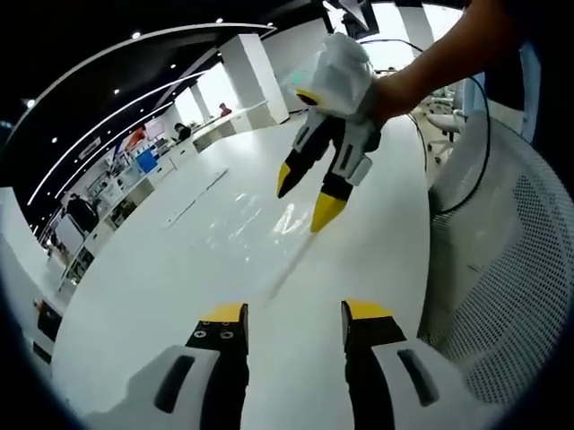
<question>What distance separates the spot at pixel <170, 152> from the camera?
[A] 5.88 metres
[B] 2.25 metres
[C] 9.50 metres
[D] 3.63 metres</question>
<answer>[B] 2.25 metres</answer>
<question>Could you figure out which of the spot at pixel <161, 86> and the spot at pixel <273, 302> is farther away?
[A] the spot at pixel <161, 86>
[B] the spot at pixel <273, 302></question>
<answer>[A] the spot at pixel <161, 86></answer>
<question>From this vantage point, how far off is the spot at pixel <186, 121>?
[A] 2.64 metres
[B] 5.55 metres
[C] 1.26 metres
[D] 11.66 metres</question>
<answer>[B] 5.55 metres</answer>
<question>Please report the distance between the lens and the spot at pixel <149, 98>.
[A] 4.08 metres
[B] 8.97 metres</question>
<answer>[A] 4.08 metres</answer>
